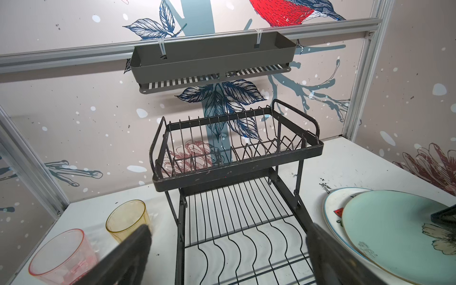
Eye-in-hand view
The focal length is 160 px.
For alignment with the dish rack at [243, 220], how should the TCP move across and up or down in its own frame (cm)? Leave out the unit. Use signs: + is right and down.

(+4.4, +27.0)

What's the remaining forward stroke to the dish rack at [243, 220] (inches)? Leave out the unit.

8.6

